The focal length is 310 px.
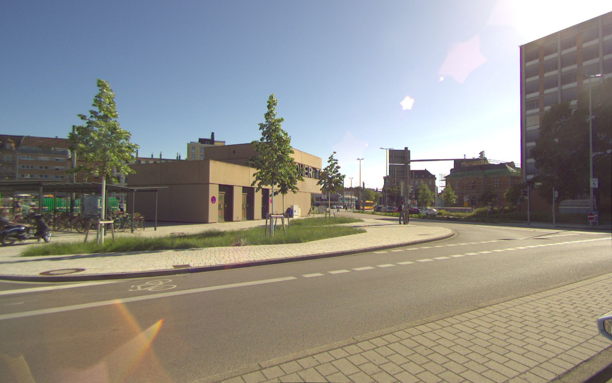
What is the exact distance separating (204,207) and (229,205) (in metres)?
2.88

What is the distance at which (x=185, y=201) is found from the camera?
78.7ft

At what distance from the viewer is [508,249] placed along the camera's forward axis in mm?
9709

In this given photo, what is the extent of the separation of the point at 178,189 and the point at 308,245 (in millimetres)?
17205

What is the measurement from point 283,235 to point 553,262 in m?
8.38

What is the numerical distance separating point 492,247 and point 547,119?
148 ft

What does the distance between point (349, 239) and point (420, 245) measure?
103 inches

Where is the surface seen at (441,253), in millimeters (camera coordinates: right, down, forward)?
(3900, 1672, 9152)

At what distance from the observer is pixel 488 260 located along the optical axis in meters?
7.91

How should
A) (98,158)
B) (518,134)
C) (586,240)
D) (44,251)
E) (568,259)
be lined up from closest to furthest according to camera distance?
(568,259) → (44,251) → (98,158) → (586,240) → (518,134)

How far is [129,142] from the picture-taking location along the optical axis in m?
11.5

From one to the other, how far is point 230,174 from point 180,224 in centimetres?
646

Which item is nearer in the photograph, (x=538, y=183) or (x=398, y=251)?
(x=398, y=251)

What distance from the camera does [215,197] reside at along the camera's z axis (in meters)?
23.9

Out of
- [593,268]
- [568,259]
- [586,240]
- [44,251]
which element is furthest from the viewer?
[586,240]

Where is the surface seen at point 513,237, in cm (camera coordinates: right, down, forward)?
(877, 179, 1339)

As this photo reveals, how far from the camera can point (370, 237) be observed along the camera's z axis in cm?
1298

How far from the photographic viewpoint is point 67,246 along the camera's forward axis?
10.3 metres

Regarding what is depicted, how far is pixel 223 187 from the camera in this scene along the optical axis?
83.3ft

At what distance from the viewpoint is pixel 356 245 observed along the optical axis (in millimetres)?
10162

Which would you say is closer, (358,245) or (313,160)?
(358,245)

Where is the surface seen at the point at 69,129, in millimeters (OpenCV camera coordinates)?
(-8304, -2141, 10919)

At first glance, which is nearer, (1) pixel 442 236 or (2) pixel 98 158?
(2) pixel 98 158
